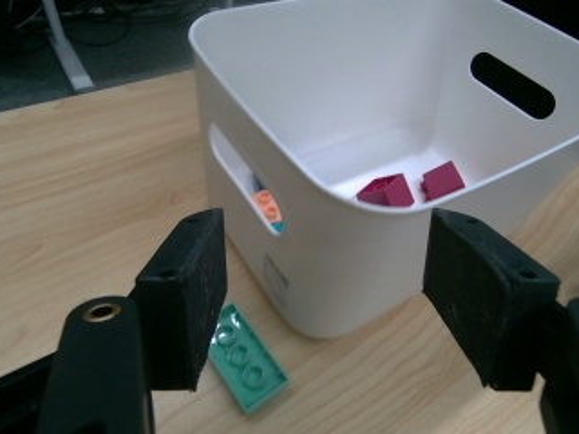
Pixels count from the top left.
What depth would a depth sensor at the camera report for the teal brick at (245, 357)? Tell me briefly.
Its depth is about 24.7 cm.
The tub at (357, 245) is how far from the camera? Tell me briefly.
16.9 cm from the camera.
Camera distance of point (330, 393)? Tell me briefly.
That's 24.8 cm.
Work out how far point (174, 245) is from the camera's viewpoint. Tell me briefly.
That's 8.2 cm.
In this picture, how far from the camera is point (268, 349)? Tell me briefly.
It's 24.6 cm away.
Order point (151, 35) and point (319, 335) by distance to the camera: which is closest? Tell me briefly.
Should be point (319, 335).
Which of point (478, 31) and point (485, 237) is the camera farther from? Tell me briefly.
I'd go with point (478, 31).
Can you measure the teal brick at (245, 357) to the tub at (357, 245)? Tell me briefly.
Roughly 12.3 cm in a straight line.
